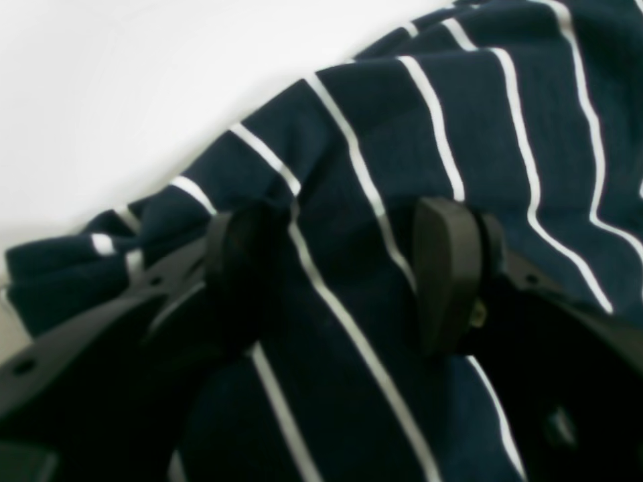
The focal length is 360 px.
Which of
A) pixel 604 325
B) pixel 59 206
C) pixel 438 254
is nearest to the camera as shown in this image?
pixel 604 325

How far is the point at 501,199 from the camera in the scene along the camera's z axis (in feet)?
0.418

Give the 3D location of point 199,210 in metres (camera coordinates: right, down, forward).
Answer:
(-0.035, -0.009, 0.108)

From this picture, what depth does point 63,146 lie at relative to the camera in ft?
0.400

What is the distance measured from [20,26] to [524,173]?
17.4cm

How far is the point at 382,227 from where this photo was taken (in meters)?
0.113

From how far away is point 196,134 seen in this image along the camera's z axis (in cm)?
13.1

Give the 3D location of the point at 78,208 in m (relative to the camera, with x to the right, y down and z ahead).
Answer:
(-0.077, -0.010, 0.122)

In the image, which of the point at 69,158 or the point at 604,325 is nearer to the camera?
the point at 604,325

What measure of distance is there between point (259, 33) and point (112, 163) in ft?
0.228

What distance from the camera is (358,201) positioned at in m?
0.114

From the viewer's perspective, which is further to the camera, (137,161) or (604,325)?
(137,161)

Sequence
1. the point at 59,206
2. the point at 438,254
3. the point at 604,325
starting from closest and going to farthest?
the point at 604,325 → the point at 438,254 → the point at 59,206

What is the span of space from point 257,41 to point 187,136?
0.146 feet

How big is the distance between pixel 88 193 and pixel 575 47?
0.185 metres

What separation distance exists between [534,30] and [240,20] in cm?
11.1

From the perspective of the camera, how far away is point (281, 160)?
0.114 m

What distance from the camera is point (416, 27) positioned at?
0.489ft

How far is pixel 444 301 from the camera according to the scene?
0.273ft

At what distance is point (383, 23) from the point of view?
5.90 inches

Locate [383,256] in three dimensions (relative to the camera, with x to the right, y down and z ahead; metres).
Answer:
(0.019, 0.005, 0.112)

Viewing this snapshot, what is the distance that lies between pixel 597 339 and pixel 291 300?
2.98 inches

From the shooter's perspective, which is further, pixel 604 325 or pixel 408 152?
pixel 408 152
